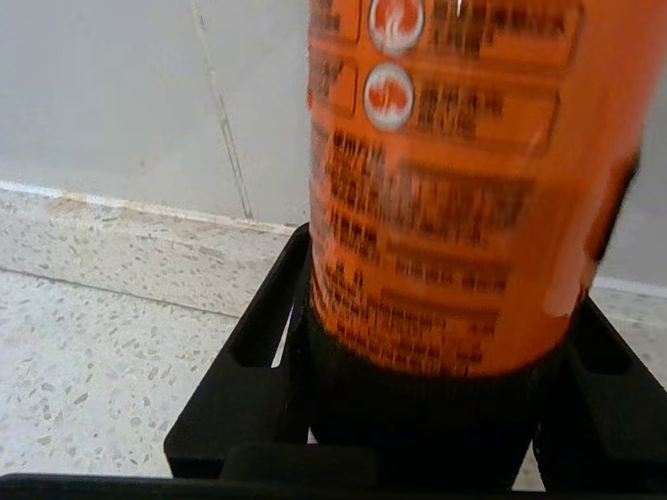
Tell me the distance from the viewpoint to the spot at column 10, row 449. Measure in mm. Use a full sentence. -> Along the camera's viewing axis, the spot at column 10, row 449 is 174 millimetres out.
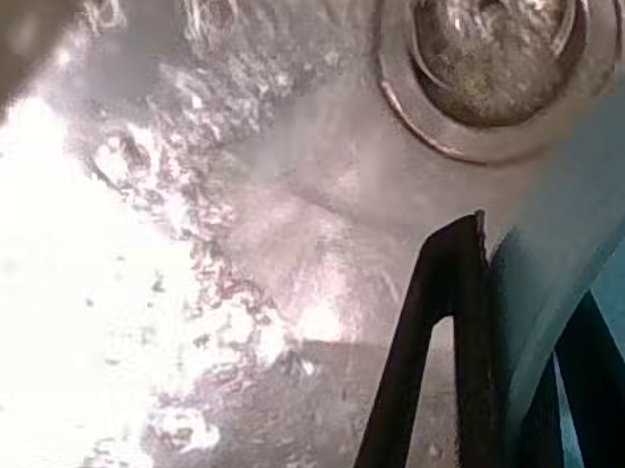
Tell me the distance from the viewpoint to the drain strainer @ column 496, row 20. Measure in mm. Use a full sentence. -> Along the camera's viewing axis, the drain strainer @ column 496, row 20 is 399 millimetres out.
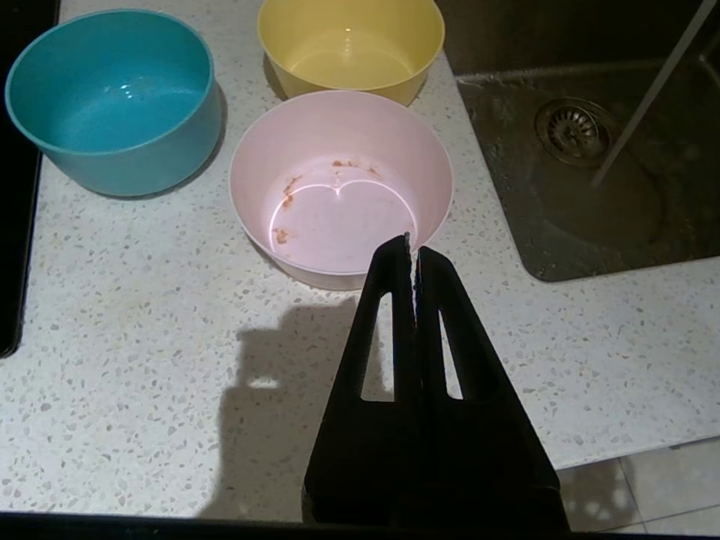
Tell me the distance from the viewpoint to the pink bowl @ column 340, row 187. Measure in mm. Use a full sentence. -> Along the camera's viewing axis, the pink bowl @ column 340, row 187 is 314 millimetres out.
